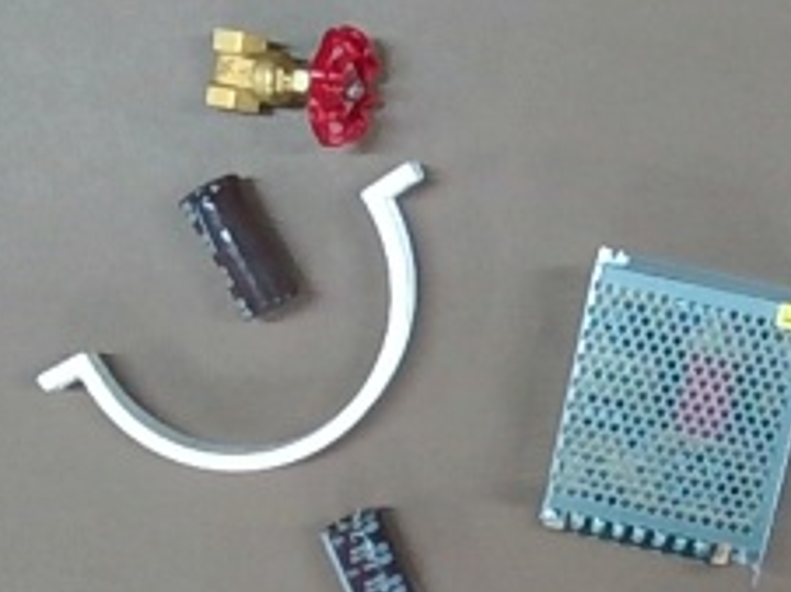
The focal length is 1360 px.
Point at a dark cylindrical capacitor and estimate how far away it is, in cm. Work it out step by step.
Location: (239, 243)
Edge pixels: (211, 183), (281, 313)
Size in pixels = √((281 - 211)² + (313 - 183)²) = 148 px
Physical size ≈ 6.4 cm
Distance = focal length · physical size / size in pixels = 1360 · 6.4 / 148 = 58.8 cm
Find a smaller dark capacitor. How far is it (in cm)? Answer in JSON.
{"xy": [372, 565], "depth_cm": 61.9}
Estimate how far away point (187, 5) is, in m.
0.611
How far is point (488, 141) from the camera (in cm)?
61.4
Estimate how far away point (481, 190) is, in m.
0.617
